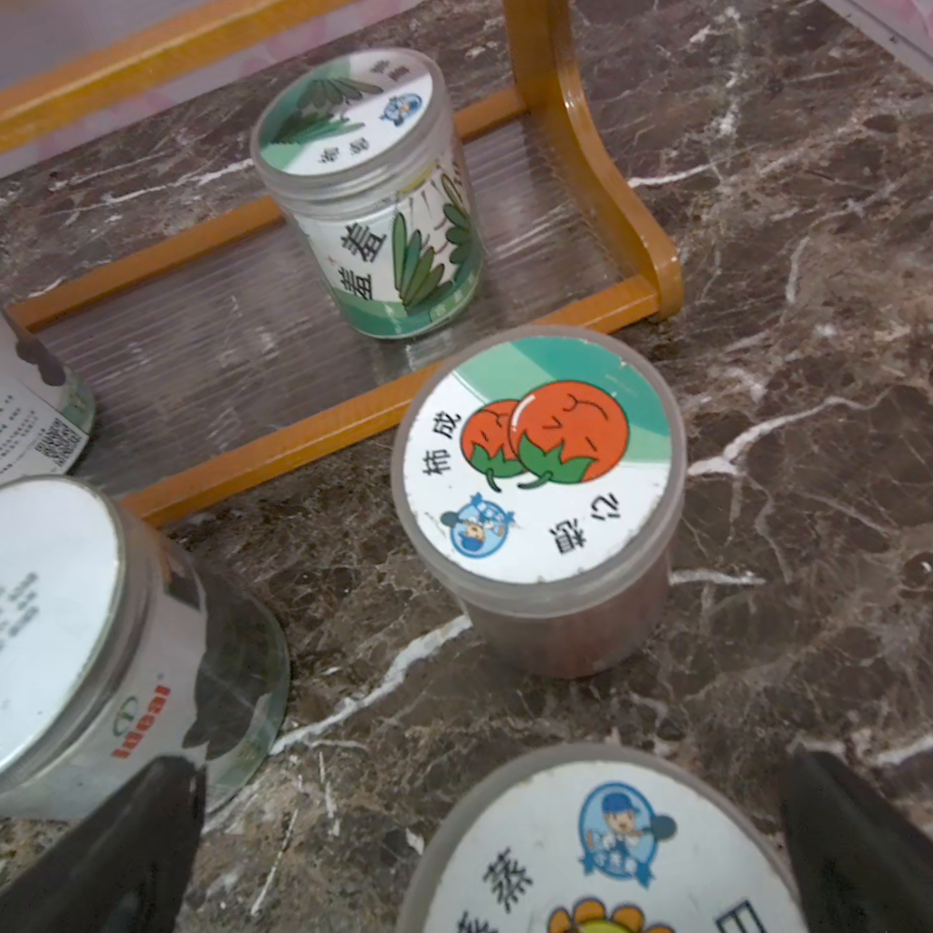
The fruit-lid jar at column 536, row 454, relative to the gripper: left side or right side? right
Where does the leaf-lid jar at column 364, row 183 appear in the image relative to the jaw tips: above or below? above
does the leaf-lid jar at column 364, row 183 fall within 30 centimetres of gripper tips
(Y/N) Y
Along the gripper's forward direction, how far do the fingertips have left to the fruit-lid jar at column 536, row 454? 9.2 centimetres
